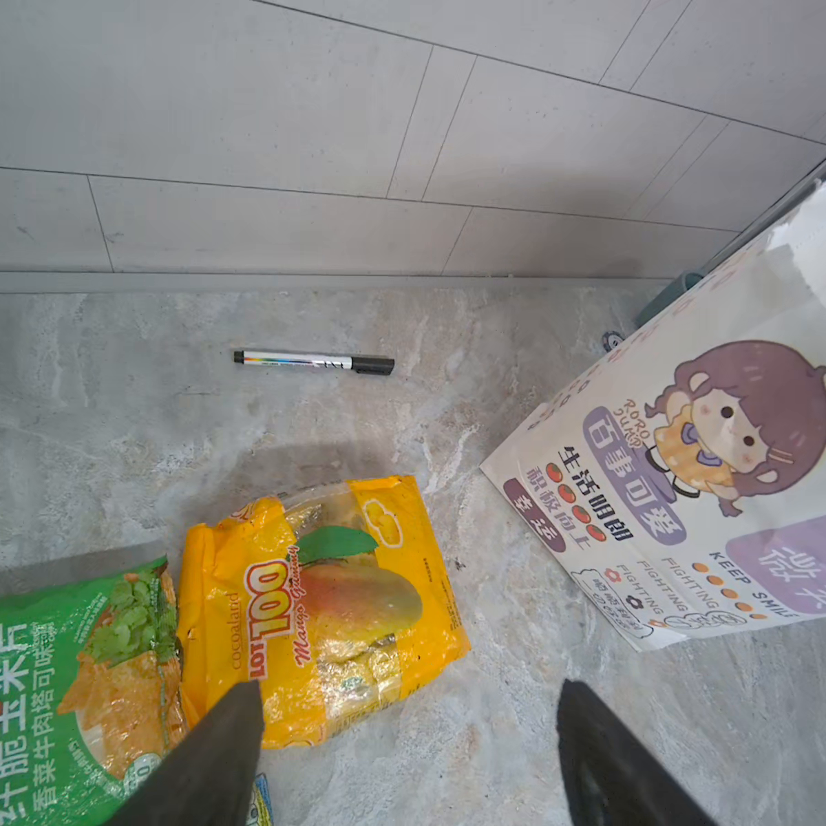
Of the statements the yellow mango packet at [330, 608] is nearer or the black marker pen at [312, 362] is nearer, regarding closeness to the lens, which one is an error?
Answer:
the black marker pen is nearer
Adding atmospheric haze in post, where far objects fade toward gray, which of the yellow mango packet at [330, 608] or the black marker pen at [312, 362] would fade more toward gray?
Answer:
the black marker pen
